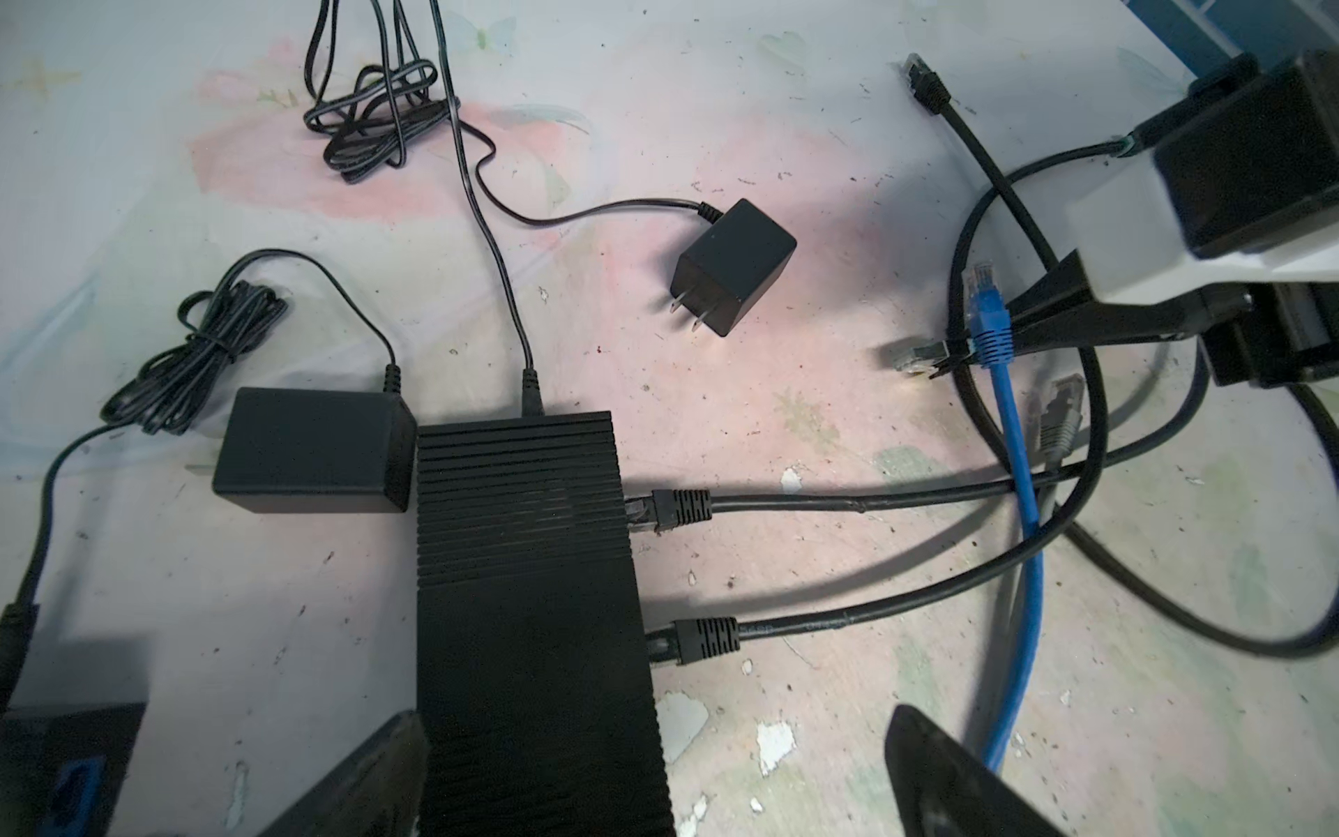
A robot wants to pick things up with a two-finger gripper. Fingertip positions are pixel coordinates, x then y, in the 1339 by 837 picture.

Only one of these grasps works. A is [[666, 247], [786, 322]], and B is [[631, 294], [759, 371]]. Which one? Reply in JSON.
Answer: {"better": "A", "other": "slips"}

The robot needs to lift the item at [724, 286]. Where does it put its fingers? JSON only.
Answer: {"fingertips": [[680, 246], [771, 322]]}

